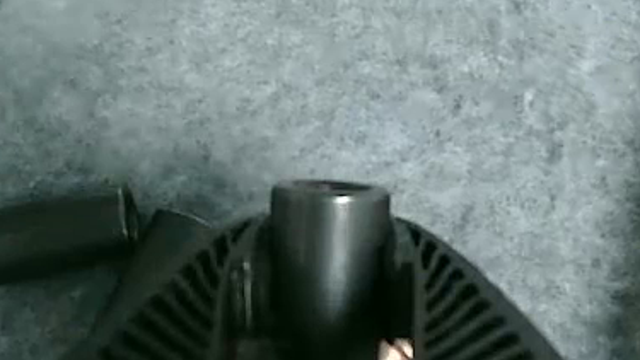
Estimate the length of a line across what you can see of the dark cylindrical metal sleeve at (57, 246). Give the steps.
True size ≈ 1.6 cm
Edge pixels: (49, 202), (62, 271)
Apparent size = sqrt((62 - 49)^2 + (271 - 202)^2) = 70 px
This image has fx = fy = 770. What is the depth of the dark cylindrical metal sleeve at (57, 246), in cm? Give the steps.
Distance = focal length * true size / apparent size = 770 * 1.6 / 70 = 17.6 cm
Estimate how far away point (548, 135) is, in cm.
20.5
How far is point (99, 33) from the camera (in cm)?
21.4
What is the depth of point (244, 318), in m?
0.11
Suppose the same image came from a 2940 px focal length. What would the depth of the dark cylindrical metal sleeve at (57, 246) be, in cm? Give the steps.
Distance = focal length * true size / apparent size = 2940 * 1.6 / 70 = 67.2 cm
